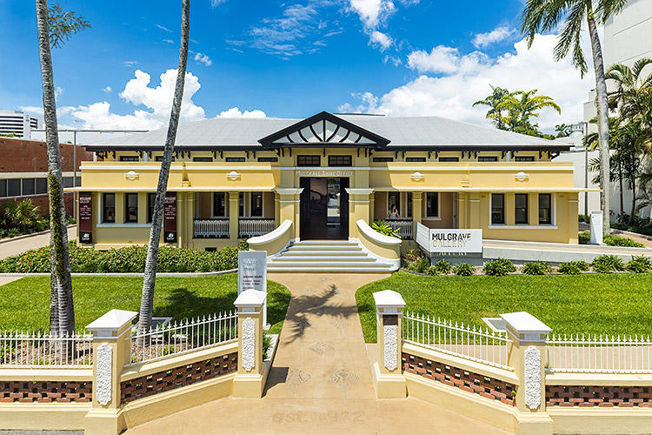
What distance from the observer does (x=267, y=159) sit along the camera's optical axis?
22.5 m

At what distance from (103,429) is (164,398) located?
3.30ft

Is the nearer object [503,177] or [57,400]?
[57,400]

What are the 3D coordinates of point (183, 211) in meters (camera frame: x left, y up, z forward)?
(8.18, 0.33, 19.34)

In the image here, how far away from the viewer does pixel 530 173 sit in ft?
63.3

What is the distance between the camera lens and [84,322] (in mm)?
9695

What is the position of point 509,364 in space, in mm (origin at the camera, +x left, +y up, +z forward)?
(-3411, -2734, 6238)

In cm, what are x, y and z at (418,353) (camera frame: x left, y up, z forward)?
(-190, -280, 691)

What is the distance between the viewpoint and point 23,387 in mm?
6105

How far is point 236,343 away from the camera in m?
7.13

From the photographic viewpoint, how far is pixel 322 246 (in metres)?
17.3

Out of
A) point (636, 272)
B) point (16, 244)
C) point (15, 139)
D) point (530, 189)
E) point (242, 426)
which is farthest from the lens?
point (15, 139)

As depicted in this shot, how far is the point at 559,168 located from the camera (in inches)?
746

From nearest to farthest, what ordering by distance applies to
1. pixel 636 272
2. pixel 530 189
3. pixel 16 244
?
pixel 636 272, pixel 530 189, pixel 16 244

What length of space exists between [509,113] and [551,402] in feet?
130

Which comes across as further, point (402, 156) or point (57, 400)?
point (402, 156)

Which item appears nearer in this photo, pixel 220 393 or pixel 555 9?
pixel 220 393

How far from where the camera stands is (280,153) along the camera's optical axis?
18.4 metres

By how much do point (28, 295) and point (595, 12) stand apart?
32254mm

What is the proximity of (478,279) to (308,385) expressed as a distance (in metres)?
9.67

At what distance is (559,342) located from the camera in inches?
242

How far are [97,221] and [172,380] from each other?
16404mm

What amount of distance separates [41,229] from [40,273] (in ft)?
51.1
